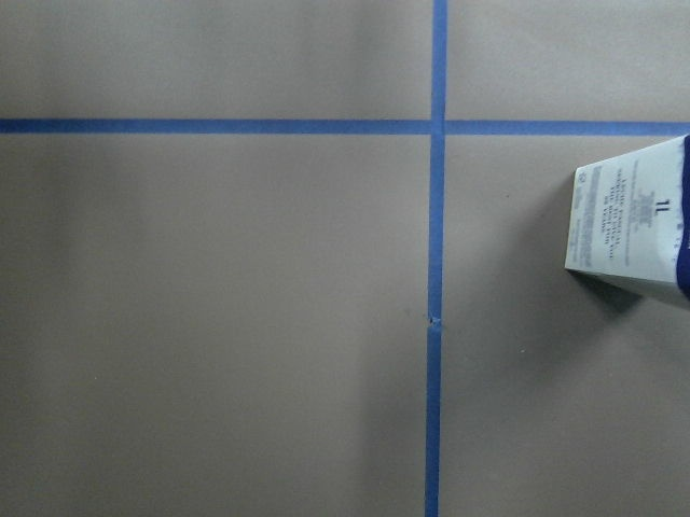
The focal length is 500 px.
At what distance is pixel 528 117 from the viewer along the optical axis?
34.3 centimetres

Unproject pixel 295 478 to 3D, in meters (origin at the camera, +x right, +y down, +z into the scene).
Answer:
(-0.035, 0.155, 0.358)

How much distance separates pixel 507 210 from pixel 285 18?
0.200 m

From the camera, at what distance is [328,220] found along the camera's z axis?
0.347 metres

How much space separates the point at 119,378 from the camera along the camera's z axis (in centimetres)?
35.3

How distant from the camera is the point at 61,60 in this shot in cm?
34.0

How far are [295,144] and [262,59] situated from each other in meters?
0.061

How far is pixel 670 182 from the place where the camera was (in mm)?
244

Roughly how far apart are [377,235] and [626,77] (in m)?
0.201

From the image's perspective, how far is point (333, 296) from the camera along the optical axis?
13.79 inches

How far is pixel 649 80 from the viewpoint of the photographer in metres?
0.342

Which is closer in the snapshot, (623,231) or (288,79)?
(623,231)

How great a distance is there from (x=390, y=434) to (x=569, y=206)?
20.3 cm

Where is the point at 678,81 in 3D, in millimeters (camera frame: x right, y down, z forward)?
(228, -124, 342)

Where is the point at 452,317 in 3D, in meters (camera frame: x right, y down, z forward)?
(0.075, 0.039, 0.351)

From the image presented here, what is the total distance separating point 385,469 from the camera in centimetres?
35.8

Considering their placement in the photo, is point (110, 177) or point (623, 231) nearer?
point (623, 231)

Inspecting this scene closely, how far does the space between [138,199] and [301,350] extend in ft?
0.504

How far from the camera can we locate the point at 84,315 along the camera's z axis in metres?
0.350

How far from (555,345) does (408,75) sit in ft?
0.700

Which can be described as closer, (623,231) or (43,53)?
(623,231)
